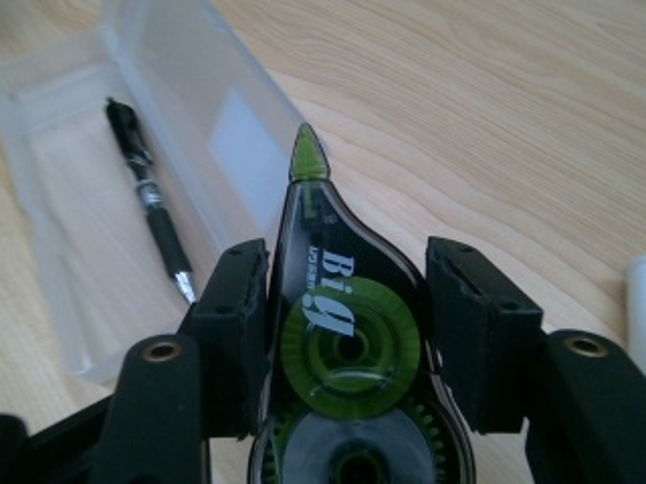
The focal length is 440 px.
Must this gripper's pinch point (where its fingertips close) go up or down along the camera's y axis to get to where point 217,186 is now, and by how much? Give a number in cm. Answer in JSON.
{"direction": "up", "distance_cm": 3.5}

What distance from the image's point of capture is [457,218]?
21.5 centimetres

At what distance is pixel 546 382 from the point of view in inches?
2.61

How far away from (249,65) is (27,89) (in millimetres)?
142

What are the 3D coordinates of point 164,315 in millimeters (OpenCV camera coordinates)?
(-71, 33, 193)

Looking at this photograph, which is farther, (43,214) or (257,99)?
(257,99)

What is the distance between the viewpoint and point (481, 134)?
0.242 meters

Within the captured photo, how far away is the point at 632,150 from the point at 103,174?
28.2 cm

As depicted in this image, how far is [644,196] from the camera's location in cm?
21.9

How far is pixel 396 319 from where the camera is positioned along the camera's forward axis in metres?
0.089

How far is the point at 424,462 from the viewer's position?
0.271 ft

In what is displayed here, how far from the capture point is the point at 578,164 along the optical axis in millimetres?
230

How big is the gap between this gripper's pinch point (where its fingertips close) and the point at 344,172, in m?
0.126

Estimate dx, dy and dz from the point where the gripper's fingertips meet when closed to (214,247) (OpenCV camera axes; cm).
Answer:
(-5.8, -0.4, 9.8)

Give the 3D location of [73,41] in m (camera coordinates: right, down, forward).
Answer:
(-0.172, -0.138, 0.295)

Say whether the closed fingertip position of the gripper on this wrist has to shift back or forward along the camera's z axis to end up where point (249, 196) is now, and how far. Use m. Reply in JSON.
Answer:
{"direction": "forward", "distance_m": 0.112}

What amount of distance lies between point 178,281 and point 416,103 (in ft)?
0.539

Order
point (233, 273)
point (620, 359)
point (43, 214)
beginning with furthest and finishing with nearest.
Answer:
point (43, 214)
point (233, 273)
point (620, 359)

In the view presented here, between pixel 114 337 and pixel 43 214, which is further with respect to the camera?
pixel 43 214

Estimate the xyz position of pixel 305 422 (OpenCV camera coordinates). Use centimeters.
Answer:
(-0.3, 3.5, 8.5)

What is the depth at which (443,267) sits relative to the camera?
0.293 feet

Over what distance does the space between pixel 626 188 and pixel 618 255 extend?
0.133ft

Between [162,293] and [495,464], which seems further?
[162,293]

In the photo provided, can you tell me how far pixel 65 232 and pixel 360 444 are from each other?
196mm

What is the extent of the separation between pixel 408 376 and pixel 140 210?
7.10 inches

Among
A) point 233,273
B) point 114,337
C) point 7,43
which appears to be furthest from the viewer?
point 7,43

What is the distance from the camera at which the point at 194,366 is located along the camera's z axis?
6.3 centimetres
